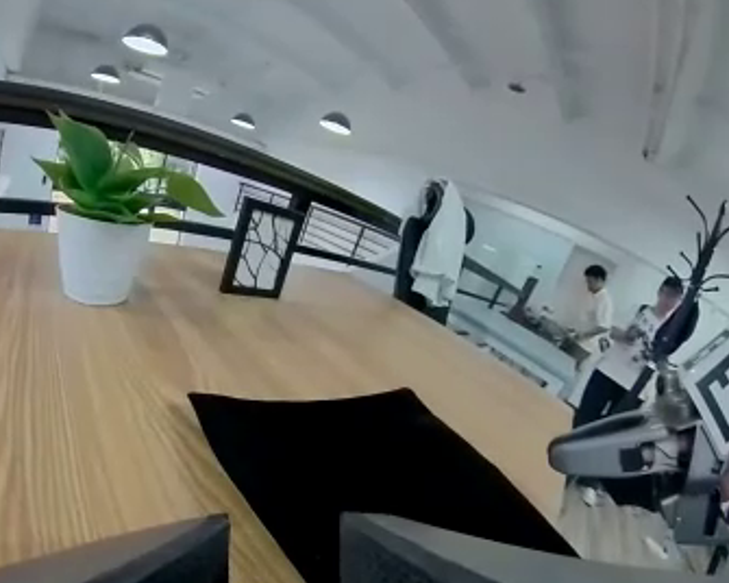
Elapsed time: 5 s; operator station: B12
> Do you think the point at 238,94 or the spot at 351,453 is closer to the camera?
the spot at 351,453
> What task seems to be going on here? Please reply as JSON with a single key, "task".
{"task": "handling a black cloth on a wooden table"}
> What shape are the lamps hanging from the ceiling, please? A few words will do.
Dome-shaped
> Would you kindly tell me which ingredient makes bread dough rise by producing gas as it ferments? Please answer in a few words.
Yeast
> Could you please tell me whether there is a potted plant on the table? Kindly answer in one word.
Yes
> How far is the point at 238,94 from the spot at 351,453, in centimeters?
739.6 centimetres
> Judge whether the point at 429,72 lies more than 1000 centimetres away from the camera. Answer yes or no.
no
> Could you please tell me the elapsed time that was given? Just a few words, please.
5 s
